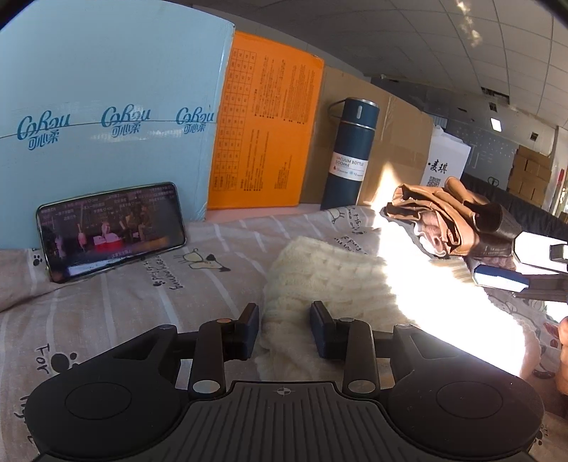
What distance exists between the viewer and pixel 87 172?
18.9 cm

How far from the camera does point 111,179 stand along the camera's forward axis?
21.3 cm

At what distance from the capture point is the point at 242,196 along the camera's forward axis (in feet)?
1.375

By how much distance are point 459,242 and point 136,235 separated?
1.247ft

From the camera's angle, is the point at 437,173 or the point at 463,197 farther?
the point at 437,173

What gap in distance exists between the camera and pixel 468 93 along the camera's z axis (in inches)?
139.07

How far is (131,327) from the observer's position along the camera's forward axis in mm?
148

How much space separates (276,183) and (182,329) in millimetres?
330

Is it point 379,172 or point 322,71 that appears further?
point 379,172

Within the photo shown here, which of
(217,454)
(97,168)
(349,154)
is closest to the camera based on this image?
(217,454)

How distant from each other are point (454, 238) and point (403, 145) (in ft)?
1.170

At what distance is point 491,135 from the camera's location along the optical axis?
13.719 feet

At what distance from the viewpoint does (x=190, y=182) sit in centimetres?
30.0

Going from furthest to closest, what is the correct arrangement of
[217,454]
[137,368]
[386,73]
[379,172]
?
[386,73]
[379,172]
[137,368]
[217,454]

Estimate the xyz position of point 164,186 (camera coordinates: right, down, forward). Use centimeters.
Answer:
(-13.1, -6.3, 26.2)

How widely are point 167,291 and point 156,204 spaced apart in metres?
0.112

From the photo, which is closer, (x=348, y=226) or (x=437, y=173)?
(x=348, y=226)

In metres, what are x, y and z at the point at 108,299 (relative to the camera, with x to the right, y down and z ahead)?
(-0.135, 0.041, 0.166)

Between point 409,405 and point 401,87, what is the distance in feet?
20.693

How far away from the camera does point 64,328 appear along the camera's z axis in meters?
0.124

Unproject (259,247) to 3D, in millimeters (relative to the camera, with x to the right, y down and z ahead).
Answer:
(-30, 2, 301)

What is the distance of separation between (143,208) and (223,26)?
0.230m

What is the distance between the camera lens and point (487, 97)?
3.177 m
